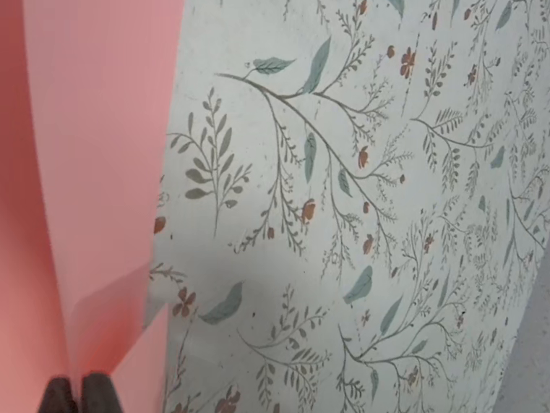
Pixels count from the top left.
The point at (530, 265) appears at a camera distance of 699 mm.
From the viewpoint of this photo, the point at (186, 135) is 179 mm away.
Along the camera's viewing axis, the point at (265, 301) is 256 mm out.
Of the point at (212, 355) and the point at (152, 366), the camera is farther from the point at (212, 355).
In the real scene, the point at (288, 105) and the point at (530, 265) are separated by 541 mm, point to point.
